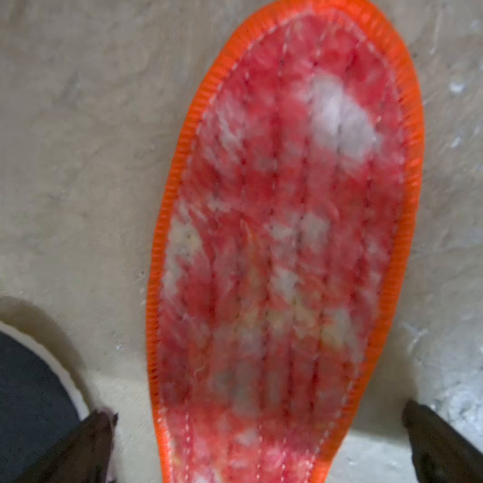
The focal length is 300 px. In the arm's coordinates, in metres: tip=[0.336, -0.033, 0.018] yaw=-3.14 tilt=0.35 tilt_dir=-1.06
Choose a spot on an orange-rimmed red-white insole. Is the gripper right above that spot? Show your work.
Orange-rimmed red-white insole: at (288, 217)
Where the gripper would land: (266, 423)
Error right in the picture ≈ 0.007 m
Error up in the picture ≈ 0.061 m
Picture right, in the arm's axes = (cos(yaw), sin(yaw)) = (cos(-3.14), sin(-3.14)) = (-1.000, -0.002)
Picture up, in the arm's axes = (-sin(yaw), cos(yaw)) = (0.002, -1.000)
Move = error right · picture right + error up · picture up = 0.007 · (-1.000, -0.002) + 0.061 · (0.002, -1.000) = (-0.007, -0.061) m
Target = tip + move = (0.336, -0.033) + (-0.007, -0.061) = (0.329, -0.094) m
Distance to move = √((-0.007)² + (-0.061)²) = 0.061 m
Lined up (within 0.02 m)? 0.061 ≥ 0.02, so no
